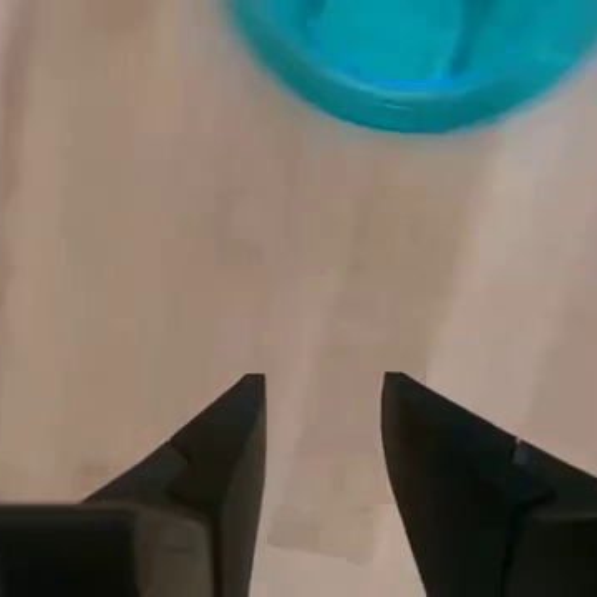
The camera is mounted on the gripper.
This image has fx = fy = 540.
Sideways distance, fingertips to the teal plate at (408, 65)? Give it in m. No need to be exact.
right: 0.04 meters
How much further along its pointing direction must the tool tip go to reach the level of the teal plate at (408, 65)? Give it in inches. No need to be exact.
5 inches
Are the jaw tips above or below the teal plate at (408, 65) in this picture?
below
